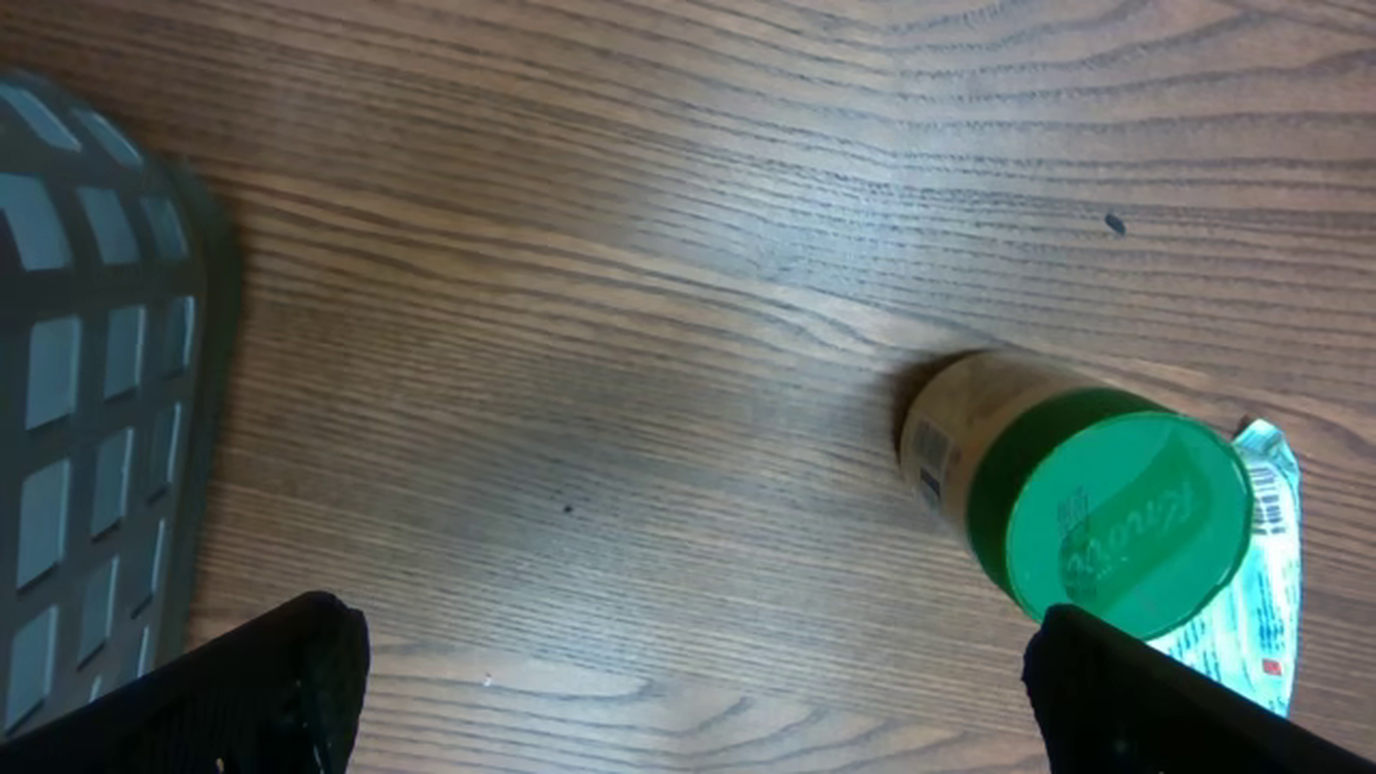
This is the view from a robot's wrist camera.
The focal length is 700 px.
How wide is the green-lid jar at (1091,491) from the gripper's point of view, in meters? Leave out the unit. 0.062
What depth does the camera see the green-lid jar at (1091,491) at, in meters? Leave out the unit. 0.175
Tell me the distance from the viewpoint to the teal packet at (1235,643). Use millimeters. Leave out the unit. 250
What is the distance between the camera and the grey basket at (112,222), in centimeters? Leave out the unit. 15.9
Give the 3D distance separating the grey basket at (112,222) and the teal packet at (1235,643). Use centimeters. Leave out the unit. 36.7
